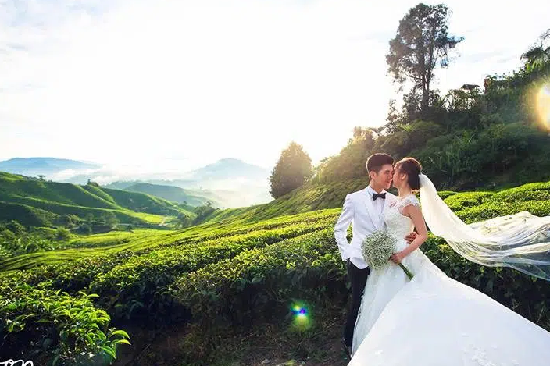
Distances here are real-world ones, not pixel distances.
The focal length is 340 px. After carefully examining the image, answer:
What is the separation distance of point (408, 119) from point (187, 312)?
3703 centimetres

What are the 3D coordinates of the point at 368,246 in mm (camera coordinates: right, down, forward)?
(1070, 732, 3783)

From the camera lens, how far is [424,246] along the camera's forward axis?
18.6ft

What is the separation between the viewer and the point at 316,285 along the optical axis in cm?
593

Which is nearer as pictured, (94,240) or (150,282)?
(150,282)

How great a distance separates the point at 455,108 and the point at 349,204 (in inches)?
1470

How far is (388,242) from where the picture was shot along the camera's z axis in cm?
371

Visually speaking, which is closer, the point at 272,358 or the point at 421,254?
the point at 421,254

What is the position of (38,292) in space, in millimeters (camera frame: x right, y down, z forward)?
(-2547, 1207, 3963)

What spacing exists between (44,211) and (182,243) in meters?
76.3

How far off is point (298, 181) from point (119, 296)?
1803 inches

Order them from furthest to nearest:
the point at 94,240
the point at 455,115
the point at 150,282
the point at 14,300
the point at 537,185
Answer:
the point at 94,240 → the point at 455,115 → the point at 537,185 → the point at 150,282 → the point at 14,300

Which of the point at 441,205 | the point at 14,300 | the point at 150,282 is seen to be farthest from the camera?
the point at 150,282

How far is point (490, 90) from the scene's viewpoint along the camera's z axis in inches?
1330

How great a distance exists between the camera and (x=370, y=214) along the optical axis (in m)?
4.10

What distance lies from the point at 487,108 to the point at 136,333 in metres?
36.9

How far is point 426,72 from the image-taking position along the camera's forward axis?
127 feet

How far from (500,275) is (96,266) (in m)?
9.80

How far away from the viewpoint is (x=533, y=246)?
392 cm

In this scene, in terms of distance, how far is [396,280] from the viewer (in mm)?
3740

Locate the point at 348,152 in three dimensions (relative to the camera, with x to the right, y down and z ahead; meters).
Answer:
(8.15, -3.24, 37.12)

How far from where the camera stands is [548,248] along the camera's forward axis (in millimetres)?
3808

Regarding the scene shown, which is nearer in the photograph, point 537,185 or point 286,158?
point 537,185
